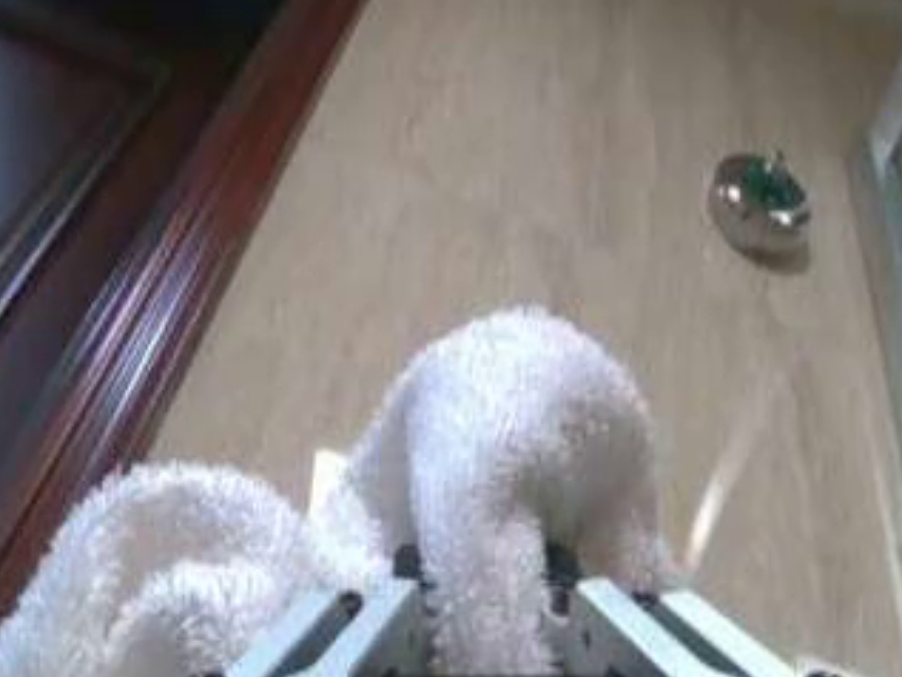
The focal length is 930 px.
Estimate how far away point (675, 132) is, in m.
0.930
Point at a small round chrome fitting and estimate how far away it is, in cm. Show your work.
Pixel: (758, 200)
Endpoints: (707, 209), (809, 209)
Apparent size = 809 - 707 = 102 px
Actual size: about 9.4 cm
Distance from the camera = focal length * actual size / apparent size = 930 * 9.4 / 102 = 85.7 cm
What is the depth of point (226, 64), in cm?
101.9
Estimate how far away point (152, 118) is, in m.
0.938
